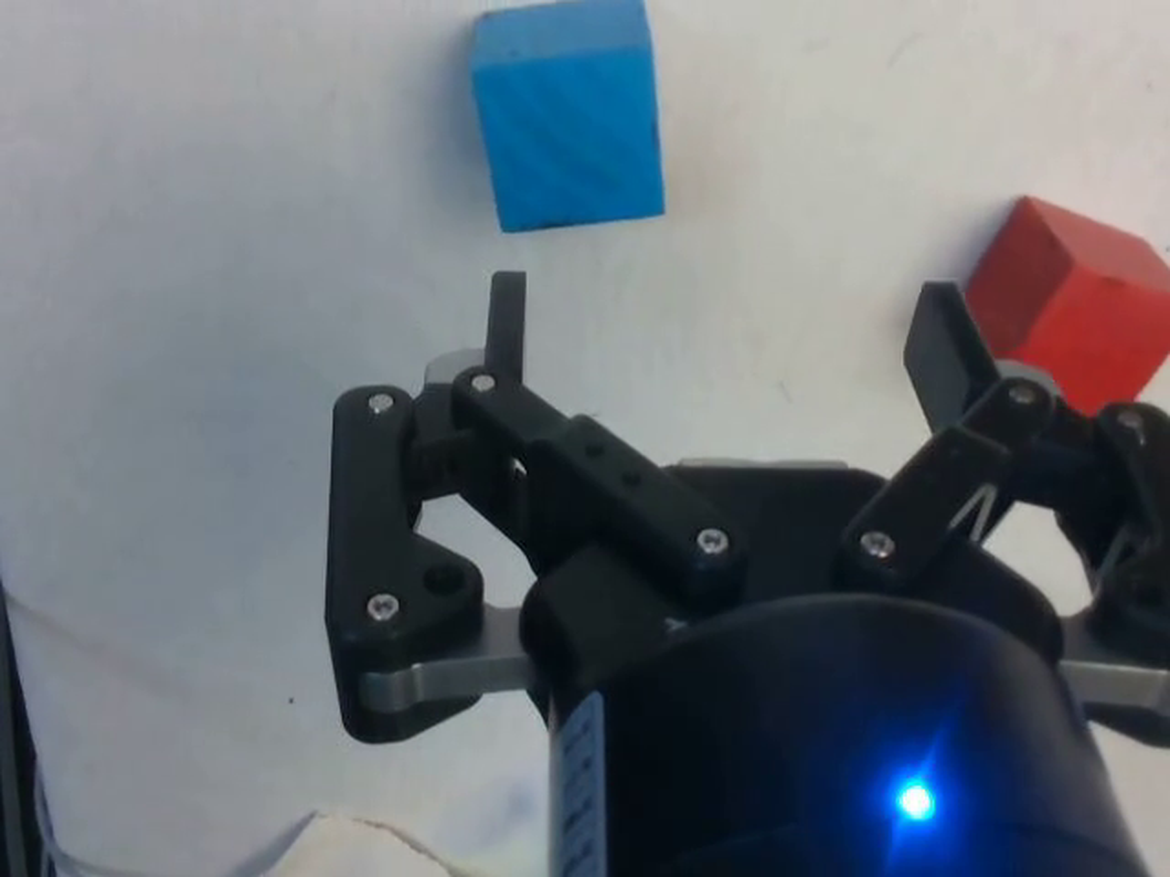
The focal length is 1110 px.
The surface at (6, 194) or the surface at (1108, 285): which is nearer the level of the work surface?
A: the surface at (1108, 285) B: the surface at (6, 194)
B
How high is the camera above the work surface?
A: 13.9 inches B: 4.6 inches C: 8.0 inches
A
